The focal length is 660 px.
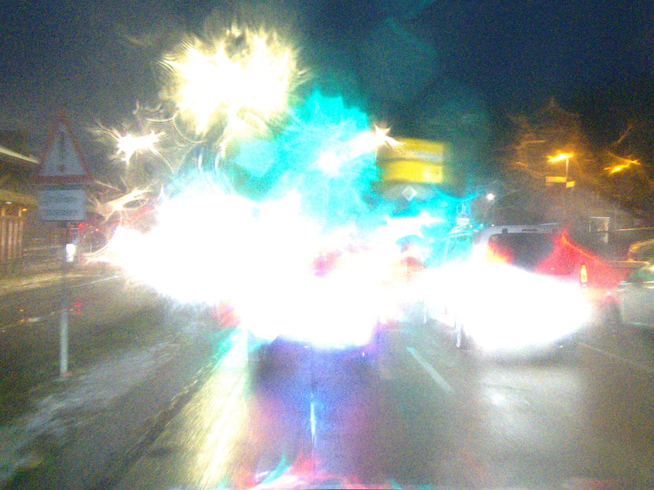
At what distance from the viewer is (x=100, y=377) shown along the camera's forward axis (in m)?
6.64

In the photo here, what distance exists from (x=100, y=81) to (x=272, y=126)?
225 ft

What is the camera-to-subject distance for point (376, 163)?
32610 millimetres

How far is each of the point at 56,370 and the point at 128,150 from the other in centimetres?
223

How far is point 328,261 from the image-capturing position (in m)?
7.94

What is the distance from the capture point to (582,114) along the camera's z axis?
30.3m

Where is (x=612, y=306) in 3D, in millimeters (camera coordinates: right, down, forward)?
(3704, 757, 8469)

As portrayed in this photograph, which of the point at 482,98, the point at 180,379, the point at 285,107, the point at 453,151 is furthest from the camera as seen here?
the point at 285,107

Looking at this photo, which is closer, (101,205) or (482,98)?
(101,205)

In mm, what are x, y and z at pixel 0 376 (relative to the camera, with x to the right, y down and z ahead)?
(-3261, 1251, 6705)

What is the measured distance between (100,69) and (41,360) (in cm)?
327

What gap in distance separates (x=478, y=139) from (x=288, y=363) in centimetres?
2631

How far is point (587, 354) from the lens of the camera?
346 inches

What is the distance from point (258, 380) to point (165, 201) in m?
2.41

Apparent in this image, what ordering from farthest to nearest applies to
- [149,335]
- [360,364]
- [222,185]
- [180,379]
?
[222,185]
[149,335]
[360,364]
[180,379]

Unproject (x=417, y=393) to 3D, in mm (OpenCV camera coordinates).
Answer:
(945, 1472, 6855)

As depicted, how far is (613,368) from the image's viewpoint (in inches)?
339

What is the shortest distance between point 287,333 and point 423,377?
5.50ft

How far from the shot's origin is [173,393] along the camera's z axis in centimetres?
661

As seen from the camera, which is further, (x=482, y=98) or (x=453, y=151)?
(x=482, y=98)

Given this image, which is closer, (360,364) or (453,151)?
(360,364)

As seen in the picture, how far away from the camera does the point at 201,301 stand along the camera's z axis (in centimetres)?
1563

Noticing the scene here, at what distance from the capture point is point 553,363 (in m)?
8.81
